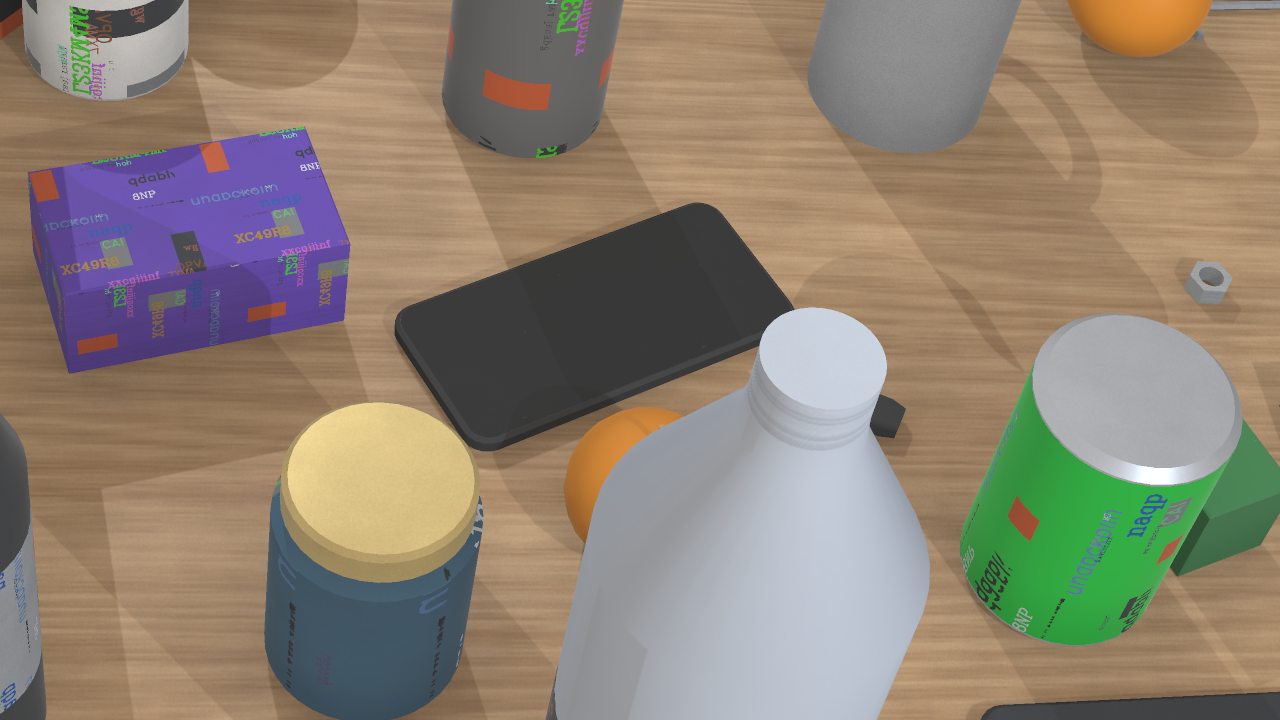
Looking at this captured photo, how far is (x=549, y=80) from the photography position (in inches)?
38.61

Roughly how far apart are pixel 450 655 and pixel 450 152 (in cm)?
25.9

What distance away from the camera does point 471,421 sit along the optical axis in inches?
36.39

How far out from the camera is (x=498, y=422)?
926 millimetres

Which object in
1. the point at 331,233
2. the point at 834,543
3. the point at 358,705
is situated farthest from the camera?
the point at 331,233

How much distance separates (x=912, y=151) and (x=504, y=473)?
0.824 ft

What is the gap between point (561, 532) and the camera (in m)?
0.909

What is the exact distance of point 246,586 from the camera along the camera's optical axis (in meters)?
0.875

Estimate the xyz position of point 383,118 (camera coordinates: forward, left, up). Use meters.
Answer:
(1.025, 0.106, 0.100)

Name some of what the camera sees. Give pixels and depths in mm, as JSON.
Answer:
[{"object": "can", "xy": [1098, 478], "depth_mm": 831}, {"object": "jar", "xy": [371, 561], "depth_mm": 770}]

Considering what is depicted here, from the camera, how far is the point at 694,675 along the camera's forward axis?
0.605m

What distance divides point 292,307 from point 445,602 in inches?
7.13

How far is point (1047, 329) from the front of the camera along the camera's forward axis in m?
1.006

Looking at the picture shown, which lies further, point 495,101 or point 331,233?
point 495,101

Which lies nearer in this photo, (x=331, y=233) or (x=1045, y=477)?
(x=1045, y=477)

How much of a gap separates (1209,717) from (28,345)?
0.455 metres

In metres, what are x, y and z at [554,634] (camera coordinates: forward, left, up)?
(0.881, 0.030, -0.098)

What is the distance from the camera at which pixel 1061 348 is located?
85.3 cm
